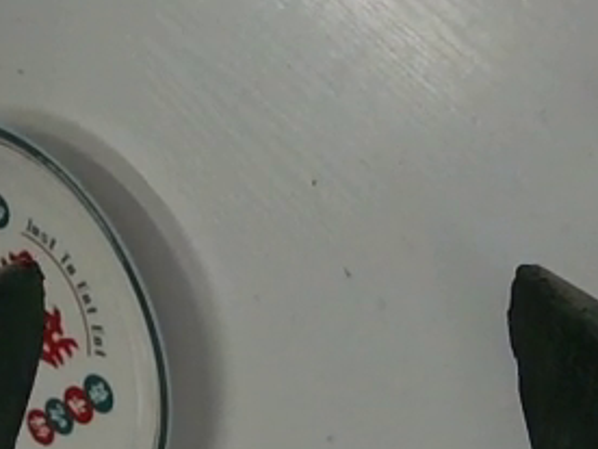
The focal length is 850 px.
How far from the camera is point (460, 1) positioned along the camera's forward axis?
254 millimetres

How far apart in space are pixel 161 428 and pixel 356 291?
101mm

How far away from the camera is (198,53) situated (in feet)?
1.011

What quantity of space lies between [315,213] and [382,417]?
7.8 centimetres

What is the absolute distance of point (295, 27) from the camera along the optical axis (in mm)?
285

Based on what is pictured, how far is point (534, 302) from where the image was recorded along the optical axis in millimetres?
132

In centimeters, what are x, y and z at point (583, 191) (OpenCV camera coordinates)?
(8.4, -1.0, 25.1)

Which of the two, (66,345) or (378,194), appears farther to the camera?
(66,345)

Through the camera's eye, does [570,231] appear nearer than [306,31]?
Yes

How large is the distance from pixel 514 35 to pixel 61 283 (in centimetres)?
22.5

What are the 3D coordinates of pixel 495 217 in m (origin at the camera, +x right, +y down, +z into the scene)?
(0.062, -0.002, 0.268)

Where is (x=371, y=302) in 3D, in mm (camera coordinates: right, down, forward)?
(25, 27, 300)

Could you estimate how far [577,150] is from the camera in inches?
9.77

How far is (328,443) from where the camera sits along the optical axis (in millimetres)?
327

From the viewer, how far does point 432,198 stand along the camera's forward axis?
0.277 m

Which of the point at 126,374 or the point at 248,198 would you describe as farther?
the point at 126,374

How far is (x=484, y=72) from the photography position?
0.256 metres

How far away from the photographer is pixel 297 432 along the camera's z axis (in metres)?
0.334

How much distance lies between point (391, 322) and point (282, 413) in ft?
0.218

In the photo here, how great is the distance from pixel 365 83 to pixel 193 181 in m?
0.084

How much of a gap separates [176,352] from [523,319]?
9.28 inches

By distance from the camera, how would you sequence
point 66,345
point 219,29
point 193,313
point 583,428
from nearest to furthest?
1. point 583,428
2. point 219,29
3. point 193,313
4. point 66,345

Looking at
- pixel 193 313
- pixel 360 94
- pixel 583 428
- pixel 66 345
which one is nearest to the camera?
pixel 583 428
